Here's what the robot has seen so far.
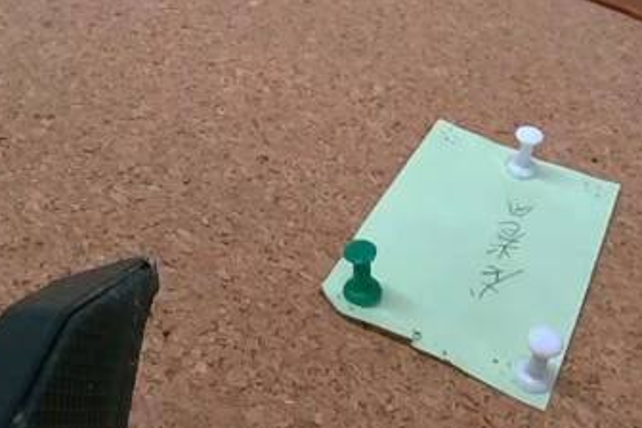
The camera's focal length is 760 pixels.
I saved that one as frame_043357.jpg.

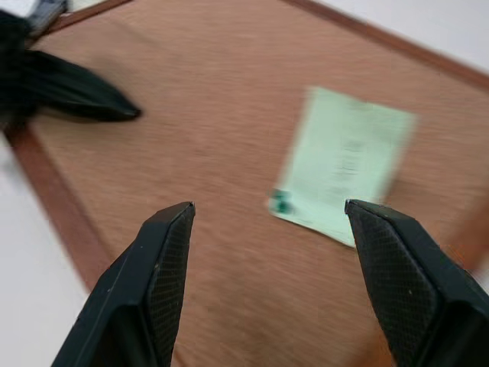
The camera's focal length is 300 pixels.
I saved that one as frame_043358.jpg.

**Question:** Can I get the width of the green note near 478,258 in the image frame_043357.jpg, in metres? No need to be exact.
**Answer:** 0.05

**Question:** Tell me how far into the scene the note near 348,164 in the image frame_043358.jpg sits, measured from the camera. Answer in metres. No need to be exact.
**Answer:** 0.16

